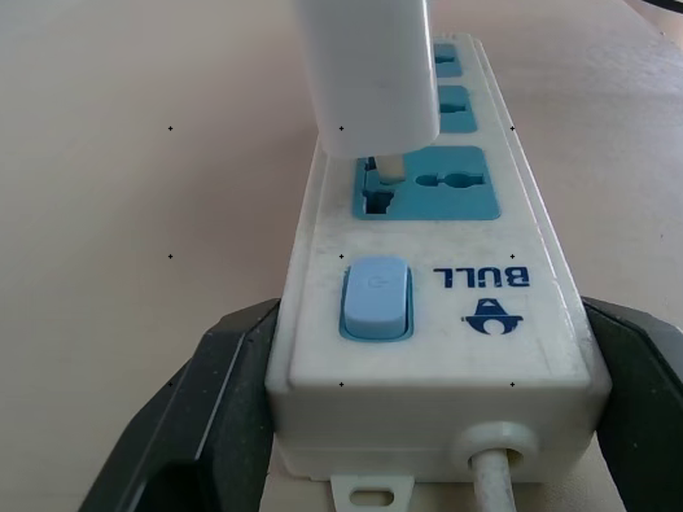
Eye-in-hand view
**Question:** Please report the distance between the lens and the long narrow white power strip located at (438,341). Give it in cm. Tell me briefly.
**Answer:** I'd say 8.6 centimetres.

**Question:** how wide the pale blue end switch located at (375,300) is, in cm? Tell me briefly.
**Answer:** It measures about 1.2 centimetres.

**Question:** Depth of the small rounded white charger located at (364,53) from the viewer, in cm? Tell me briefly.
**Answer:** Close to 8.4 centimetres.

